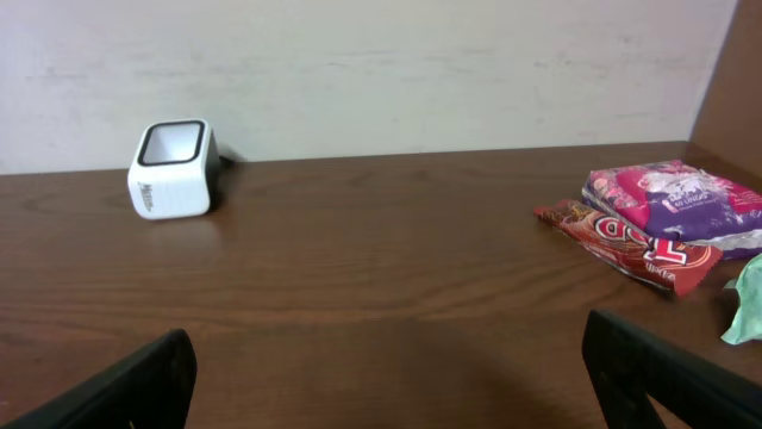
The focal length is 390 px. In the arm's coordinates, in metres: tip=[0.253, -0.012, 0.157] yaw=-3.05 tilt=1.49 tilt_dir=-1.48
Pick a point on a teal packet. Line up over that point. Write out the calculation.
Teal packet: at (742, 329)
Going straight down, the gripper lands: below the image
Gap right in the image ≈ 0.268 m
Gap up in the image ≈ 0.145 m
Image right, in the arm's axes = (cos(yaw), sin(yaw)) = (cos(-3.05), sin(-3.05)) = (-0.996, -0.091)
Image up, in the arm's axes = (-sin(yaw), cos(yaw)) = (0.091, -0.996)
Move = gap right · image right + gap up · image up = 0.268 · (-0.996, -0.091) + 0.145 · (0.091, -0.996) = (-0.254, -0.169) m
Target = tip + move = (0.253, -0.012) + (-0.254, -0.169) = (-0.001, -0.181) m
Distance to move = √((-0.254)² + (-0.169)²) = 0.305 m
Lined up before moving (within 0.02 m)? 0.305 ≥ 0.02, so no
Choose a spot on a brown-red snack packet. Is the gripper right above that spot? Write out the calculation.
Brown-red snack packet: at (670, 263)
Going straight down, the gripper lands: below the image
Gap right in the image ≈ 0.234 m
Gap up in the image ≈ 0.187 m
Image right, in the arm's axes = (cos(yaw), sin(yaw)) = (cos(-3.05), sin(-3.05)) = (-0.996, -0.091)
Image up, in the arm's axes = (-sin(yaw), cos(yaw)) = (0.091, -0.996)
Move = gap right · image right + gap up · image up = 0.234 · (-0.996, -0.091) + 0.187 · (0.091, -0.996) = (-0.216, -0.208) m
Target = tip + move = (0.253, -0.012) + (-0.216, -0.208) = (0.037, -0.220) m
Distance to move = √((-0.216)² + (-0.208)²) = 0.300 m
Lined up (within 0.02 m)? 0.300 ≥ 0.02, so no
